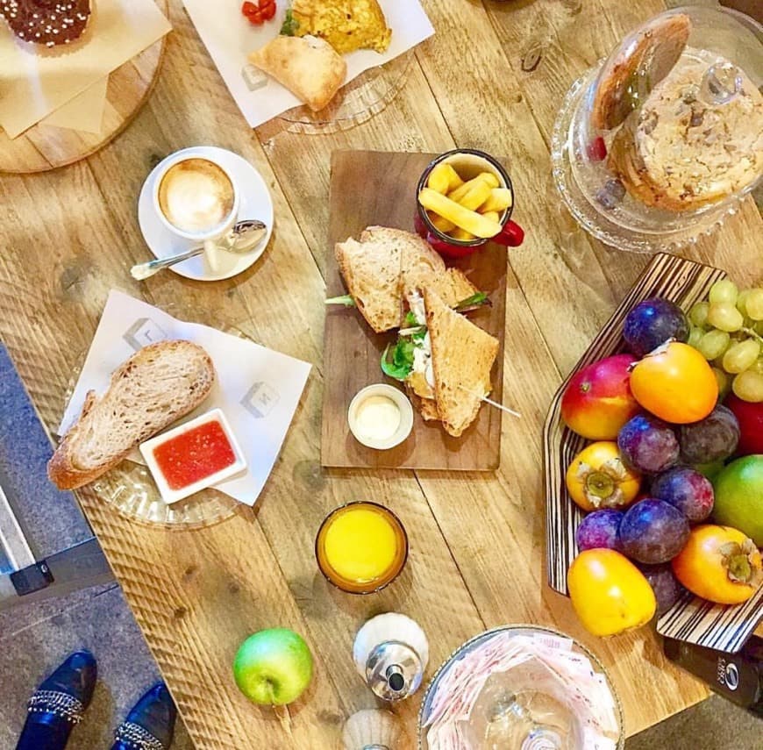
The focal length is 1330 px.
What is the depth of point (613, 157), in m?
1.320
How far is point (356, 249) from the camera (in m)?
1.341
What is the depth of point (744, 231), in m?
1.395
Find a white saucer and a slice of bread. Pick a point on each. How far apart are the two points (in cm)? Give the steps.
White saucer: at (246, 210), depth ~ 135.6 cm
Slice of bread: at (131, 409), depth ~ 132.1 cm
Difference in the image plane ~ 23.0 cm
Depth difference = 135.6 - 132.1 = 3.5 cm
Straight-line distance = sqrt(difference in the image plane**2 + depth difference**2) = sqrt(23.0**2 + 3.5**2) = 23.3 cm
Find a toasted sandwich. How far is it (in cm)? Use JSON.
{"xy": [395, 275], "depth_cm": 134.0}
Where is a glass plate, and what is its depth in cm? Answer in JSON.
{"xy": [142, 485], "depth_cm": 134.3}
